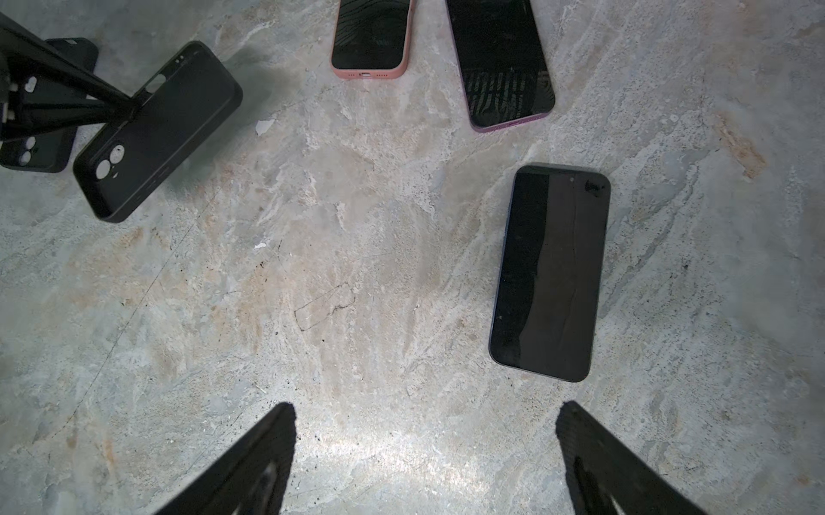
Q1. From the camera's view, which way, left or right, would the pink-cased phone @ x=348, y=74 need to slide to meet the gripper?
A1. right

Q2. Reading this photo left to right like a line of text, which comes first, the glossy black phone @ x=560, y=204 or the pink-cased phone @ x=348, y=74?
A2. the pink-cased phone

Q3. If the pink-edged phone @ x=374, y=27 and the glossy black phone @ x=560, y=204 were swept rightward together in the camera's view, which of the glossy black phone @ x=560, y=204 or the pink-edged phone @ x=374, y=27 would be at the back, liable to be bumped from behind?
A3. the pink-edged phone

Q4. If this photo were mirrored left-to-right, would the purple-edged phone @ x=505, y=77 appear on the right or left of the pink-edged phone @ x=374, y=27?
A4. left

